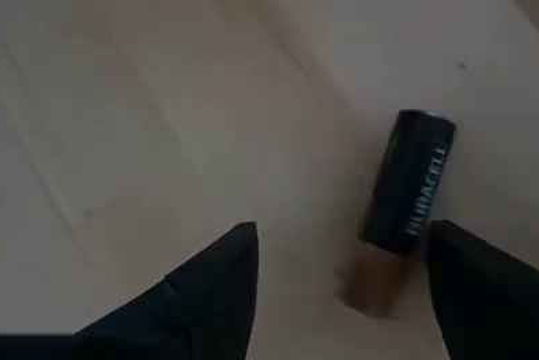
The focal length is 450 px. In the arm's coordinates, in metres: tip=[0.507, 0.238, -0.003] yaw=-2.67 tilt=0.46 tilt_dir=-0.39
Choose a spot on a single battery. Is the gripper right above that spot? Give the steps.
Single battery: pixel (406, 205)
Going straight down, the gripper lands at: (338, 235)
Gap right in the picture ≈ 0.017 m
Gap up in the picture ≈ 0.009 m
Picture right, in the arm's axes = (cos(yaw), sin(yaw)) = (cos(-2.67), sin(-2.67)) = (-0.891, -0.454)
Picture up, in the arm's axes = (-sin(yaw), cos(yaw)) = (0.454, -0.891)
Move = gap right × picture right + gap up × picture up = 0.017 × (-0.891, -0.454) + 0.009 × (0.454, -0.891) = (-0.011, -0.016) m
Target = tip + move = (0.507, 0.238) + (-0.011, -0.016) = (0.496, 0.222) m
Length of the move = √((-0.011)² + (-0.016)²) = 0.019 m
Lined up (within 0.02 m)? 0.019 < 0.02, so yes
